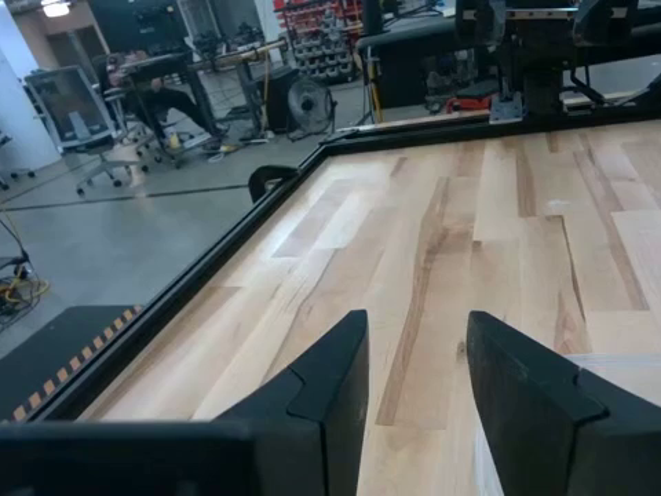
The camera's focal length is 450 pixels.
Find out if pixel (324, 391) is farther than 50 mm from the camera yep
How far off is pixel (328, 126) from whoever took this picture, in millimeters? It's roughly 3587 mm from the lens.
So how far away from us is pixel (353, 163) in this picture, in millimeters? Approximately 705 mm.
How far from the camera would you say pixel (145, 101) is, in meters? It's about 3.670 m away.
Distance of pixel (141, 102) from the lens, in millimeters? Its depth is about 3628 mm.
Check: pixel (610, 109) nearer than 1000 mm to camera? yep
